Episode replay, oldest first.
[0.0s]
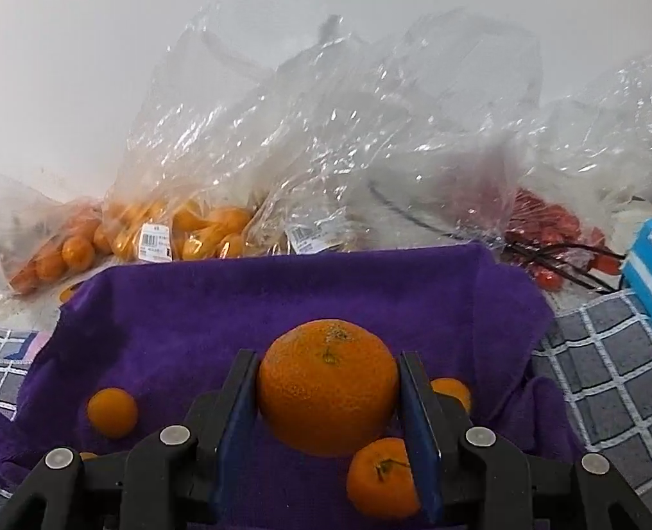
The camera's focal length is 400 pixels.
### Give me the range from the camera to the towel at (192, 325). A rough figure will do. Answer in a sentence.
Looking through the camera, the towel at (192, 325) is about 30 cm away.

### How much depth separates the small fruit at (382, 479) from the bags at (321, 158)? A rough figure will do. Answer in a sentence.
The range offset of the bags at (321, 158) beyond the small fruit at (382, 479) is 15 cm.

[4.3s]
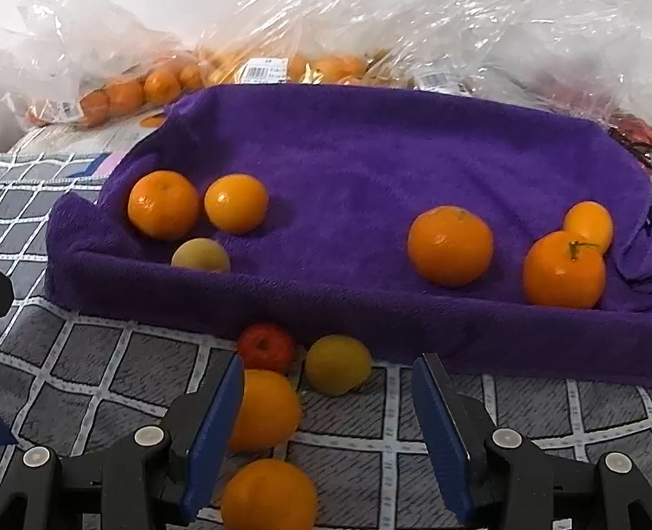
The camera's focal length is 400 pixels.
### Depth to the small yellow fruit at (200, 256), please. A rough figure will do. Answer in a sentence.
Looking through the camera, the small yellow fruit at (200, 256) is about 18 cm away.

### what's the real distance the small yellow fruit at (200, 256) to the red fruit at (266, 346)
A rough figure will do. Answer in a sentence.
distance from the small yellow fruit at (200, 256) to the red fruit at (266, 346) is roughly 6 cm

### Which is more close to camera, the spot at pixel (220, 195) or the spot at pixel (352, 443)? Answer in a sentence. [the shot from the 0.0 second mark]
The spot at pixel (220, 195) and the spot at pixel (352, 443) differ in depth, and the closer of them is the spot at pixel (352, 443).

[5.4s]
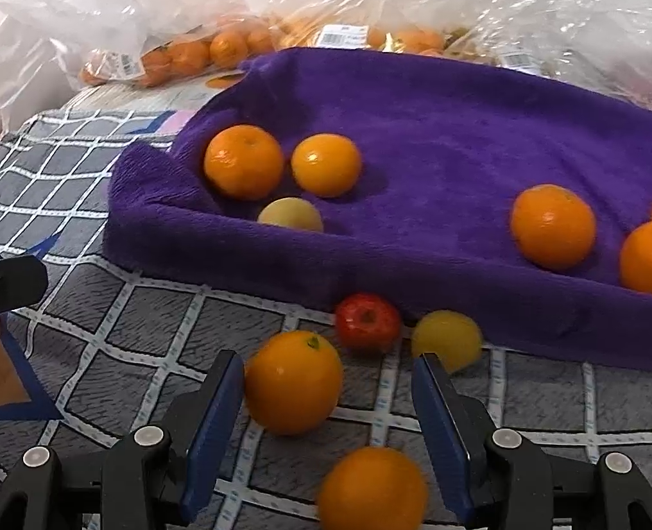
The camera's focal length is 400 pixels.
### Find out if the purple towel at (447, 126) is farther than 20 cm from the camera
yes

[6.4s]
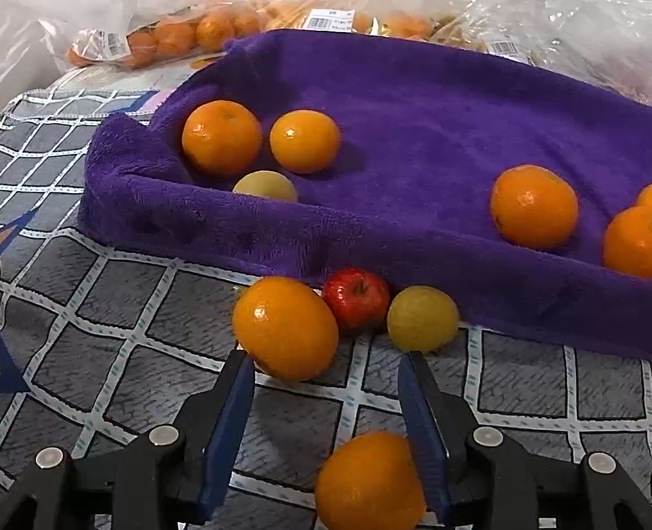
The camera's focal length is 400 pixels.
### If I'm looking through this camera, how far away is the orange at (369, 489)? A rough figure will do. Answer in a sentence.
Along the camera's viewing axis, the orange at (369, 489) is 9 cm out.

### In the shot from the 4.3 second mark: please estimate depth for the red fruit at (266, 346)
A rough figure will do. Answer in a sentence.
The red fruit at (266, 346) is at a depth of 15 cm.

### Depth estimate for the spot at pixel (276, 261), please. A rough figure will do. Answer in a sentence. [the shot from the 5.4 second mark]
The distance from the camera to the spot at pixel (276, 261) comes out to 15 cm.

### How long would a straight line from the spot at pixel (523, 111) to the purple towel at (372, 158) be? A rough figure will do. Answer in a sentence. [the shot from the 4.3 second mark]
A string stretched from the spot at pixel (523, 111) to the purple towel at (372, 158) would measure 13 cm.

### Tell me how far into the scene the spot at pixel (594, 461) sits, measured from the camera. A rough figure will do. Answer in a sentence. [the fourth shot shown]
Seen from the camera, the spot at pixel (594, 461) lies at a depth of 6 cm.

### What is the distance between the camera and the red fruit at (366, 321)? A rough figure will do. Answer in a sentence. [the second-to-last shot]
Measured from the camera, the red fruit at (366, 321) is 14 cm away.

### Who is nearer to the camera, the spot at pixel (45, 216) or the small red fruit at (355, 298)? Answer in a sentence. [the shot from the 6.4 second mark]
Between the spot at pixel (45, 216) and the small red fruit at (355, 298), the one that comes first in depth is the small red fruit at (355, 298).

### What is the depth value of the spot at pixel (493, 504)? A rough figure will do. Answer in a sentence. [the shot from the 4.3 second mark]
The camera sees the spot at pixel (493, 504) at a depth of 6 cm.

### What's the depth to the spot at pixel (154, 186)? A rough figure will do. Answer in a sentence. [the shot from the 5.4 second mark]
As far as I can tell, the spot at pixel (154, 186) is 16 cm from the camera.

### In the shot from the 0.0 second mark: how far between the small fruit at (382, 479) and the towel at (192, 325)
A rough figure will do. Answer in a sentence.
The distance of the small fruit at (382, 479) from the towel at (192, 325) is about 20 cm.

